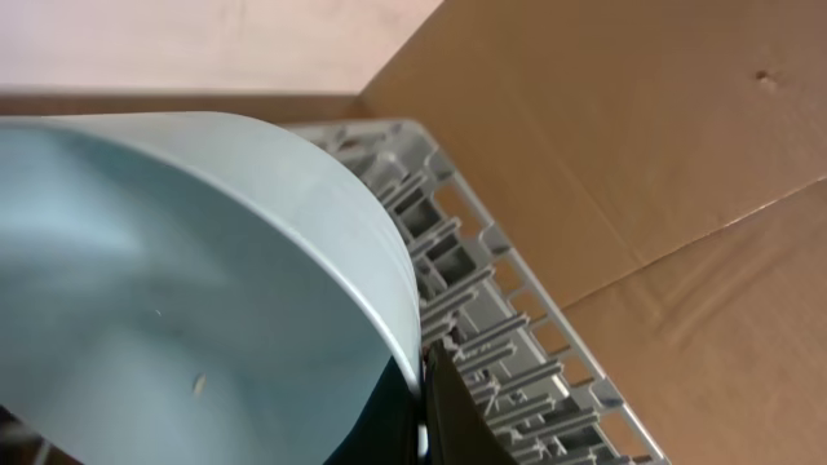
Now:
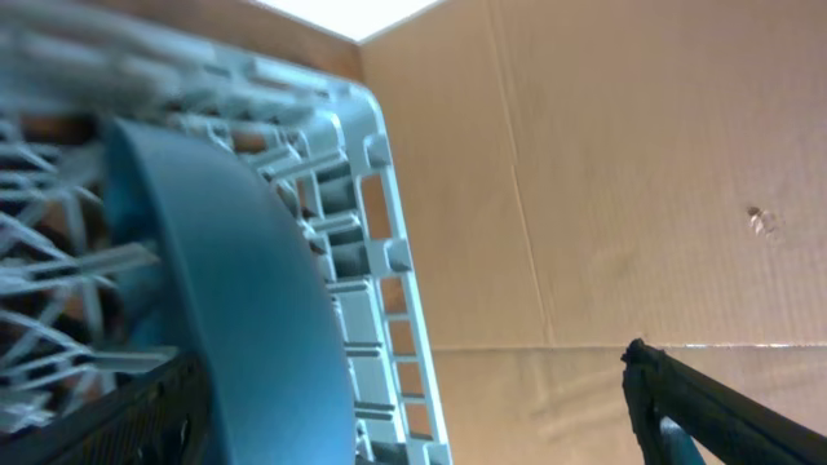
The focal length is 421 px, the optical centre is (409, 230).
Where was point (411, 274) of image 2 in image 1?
[512, 250]
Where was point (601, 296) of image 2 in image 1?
[667, 203]
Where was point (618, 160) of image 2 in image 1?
[628, 88]
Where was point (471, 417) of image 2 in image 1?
[601, 362]
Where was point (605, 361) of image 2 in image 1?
[696, 254]
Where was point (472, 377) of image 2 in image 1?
[586, 326]
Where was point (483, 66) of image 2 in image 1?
[479, 65]
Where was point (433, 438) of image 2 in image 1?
[594, 378]
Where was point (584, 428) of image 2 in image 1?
[706, 320]
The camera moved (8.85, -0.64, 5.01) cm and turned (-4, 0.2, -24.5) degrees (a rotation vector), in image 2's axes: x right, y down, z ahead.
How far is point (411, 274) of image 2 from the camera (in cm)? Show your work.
In image 1: (512, 250)
Lens distortion: small
With the camera's turn undone = (512, 250) rotated by (4, -0.2, 24.5) degrees = (499, 262)
Shift in x = 499 - 411 = 88 px
Pixels from centre = 499 - 409 = 90 px
Depth = (focal length * move right - pixels from centre * move ahead) / shift = (421 * 8.85 - 90 * 5.01) / 88 = (3725.85 - 450.9) / 88 = 3274.95 / 88 = 37.2 cm
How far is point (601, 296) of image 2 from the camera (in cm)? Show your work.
In image 1: (667, 203)
Lens distortion: small
With the camera's turn undone = (667, 203) rotated by (4, -0.2, 24.5) degrees = (659, 283)
Shift in x = 659 - 601 = 58 px
Pixels from centre = 659 - 409 = 250 px
Depth = (focal length * move right - pixels from centre * move ahead) / shift = (421 * 8.85 - 250 * 5.01) / 58 = (3725.85 - 1252.5) / 58 = 2473.35 / 58 = 42.6 cm
